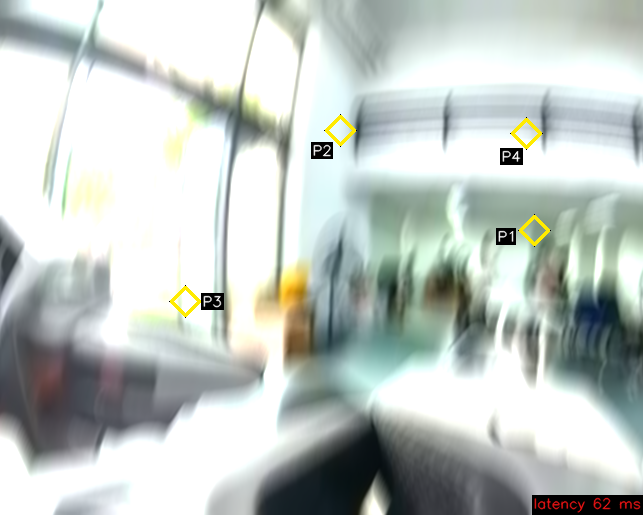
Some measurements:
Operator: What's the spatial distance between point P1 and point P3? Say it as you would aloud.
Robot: seven hundred thirty-six centimetres
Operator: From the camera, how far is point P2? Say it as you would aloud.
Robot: four hundred thirteen centimetres
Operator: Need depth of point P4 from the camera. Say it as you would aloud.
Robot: two hundred eighty-nine centimetres
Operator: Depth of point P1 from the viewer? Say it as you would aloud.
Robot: five hundred thirty-seven centimetres
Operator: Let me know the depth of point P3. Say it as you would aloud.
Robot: three hundred ten centimetres
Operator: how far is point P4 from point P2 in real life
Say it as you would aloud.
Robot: two hundred eighty centimetres
